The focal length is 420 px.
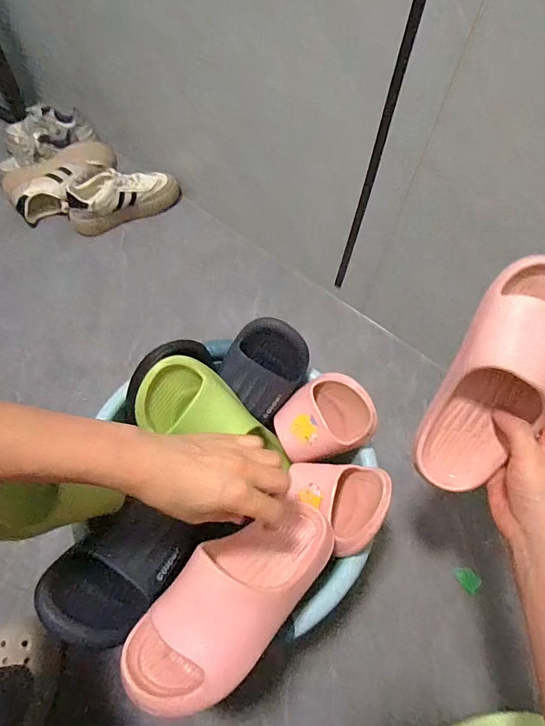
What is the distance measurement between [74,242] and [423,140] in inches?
28.35

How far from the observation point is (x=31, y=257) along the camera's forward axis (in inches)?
35.24

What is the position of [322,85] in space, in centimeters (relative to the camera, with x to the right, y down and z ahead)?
(7.5, -41.7, 64.5)

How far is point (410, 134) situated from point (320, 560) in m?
0.543

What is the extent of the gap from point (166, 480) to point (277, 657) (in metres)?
0.402

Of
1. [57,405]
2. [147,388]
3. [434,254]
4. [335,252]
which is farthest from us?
[335,252]

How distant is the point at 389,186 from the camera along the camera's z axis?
2.117 ft

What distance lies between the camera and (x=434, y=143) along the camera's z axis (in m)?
0.563

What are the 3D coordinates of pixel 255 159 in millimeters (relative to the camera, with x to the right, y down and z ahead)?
(-34, -395, 827)

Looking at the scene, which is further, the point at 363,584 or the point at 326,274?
the point at 326,274

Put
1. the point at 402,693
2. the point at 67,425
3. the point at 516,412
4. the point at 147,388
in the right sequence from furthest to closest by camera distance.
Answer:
the point at 402,693 → the point at 147,388 → the point at 516,412 → the point at 67,425

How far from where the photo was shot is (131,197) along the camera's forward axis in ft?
3.006

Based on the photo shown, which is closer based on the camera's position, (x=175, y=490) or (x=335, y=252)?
(x=175, y=490)

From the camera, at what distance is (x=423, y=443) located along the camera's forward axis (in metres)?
0.421

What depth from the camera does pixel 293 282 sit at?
2.862ft

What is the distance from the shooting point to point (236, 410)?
51.2 cm

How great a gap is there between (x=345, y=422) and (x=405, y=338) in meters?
0.328

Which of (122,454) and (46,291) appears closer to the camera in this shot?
(122,454)

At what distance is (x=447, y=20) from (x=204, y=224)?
23.82 inches

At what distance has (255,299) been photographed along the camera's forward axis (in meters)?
0.859

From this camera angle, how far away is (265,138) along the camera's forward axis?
2.558 feet

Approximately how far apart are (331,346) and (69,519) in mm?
565

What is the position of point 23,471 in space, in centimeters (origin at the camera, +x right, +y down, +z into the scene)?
(-16.3, 7.1, 27.5)
